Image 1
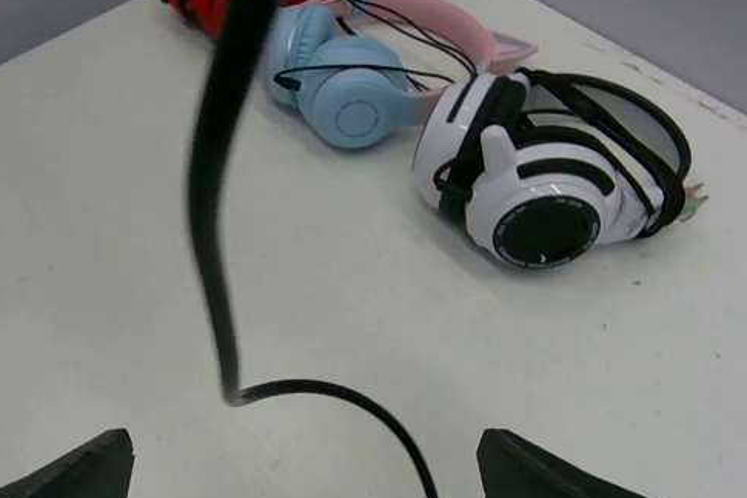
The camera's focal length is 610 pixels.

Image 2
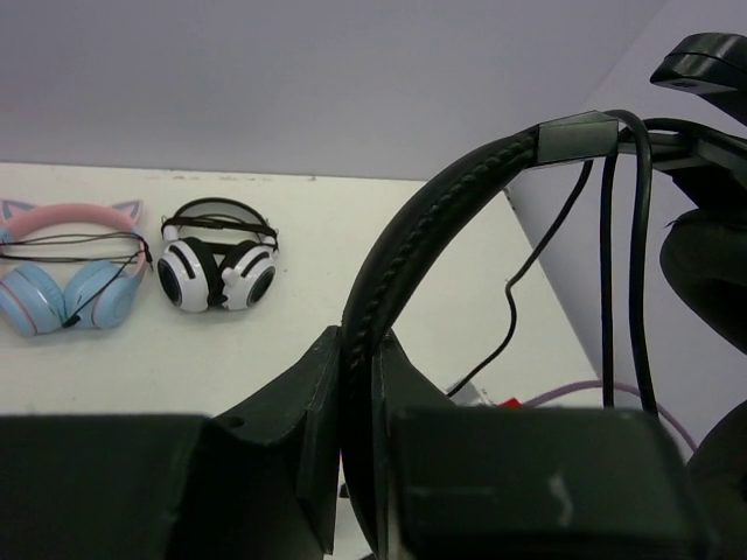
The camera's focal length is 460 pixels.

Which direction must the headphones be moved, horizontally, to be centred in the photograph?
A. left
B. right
B
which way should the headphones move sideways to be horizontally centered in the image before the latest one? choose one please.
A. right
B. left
B
